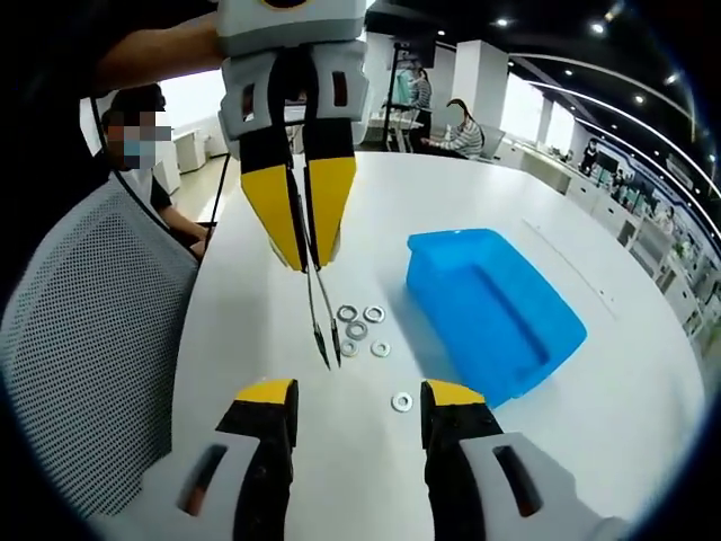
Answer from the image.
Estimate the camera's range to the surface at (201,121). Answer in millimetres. Roughly 2802 mm from the viewpoint.
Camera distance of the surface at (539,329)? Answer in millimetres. About 190 mm from the camera.
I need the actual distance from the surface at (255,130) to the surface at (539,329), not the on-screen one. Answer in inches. The distance is about 11.0 in.
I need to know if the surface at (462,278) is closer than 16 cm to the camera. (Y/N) N
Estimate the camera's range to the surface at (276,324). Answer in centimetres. Somewhere near 19.9 cm.
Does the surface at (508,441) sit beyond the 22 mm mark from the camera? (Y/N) Y
